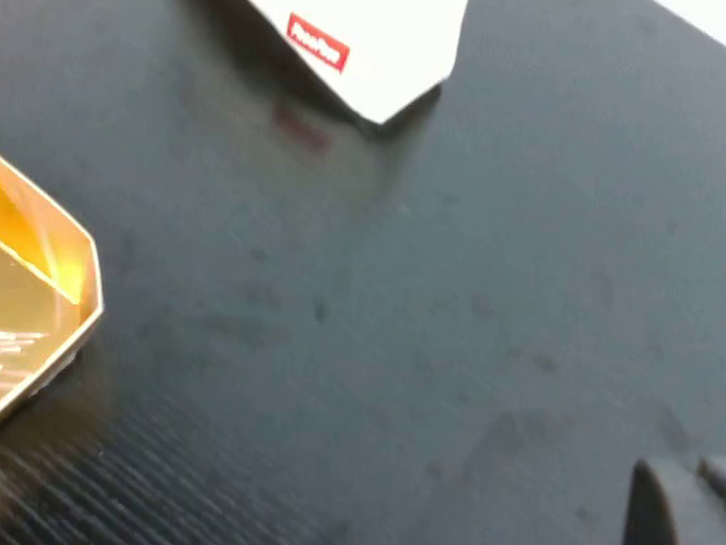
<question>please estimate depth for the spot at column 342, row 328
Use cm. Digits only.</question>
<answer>37.0</answer>
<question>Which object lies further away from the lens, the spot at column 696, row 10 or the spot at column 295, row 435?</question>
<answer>spot at column 696, row 10</answer>
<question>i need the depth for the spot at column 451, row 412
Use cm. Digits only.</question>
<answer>36.0</answer>
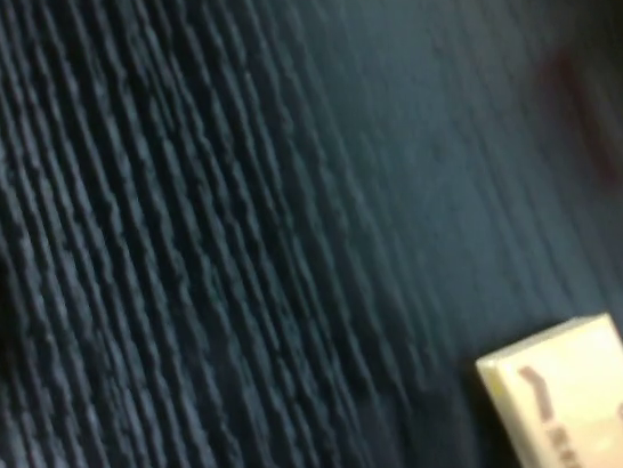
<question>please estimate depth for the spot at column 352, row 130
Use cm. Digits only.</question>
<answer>13.3</answer>
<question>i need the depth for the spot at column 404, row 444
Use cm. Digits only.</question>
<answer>12.3</answer>
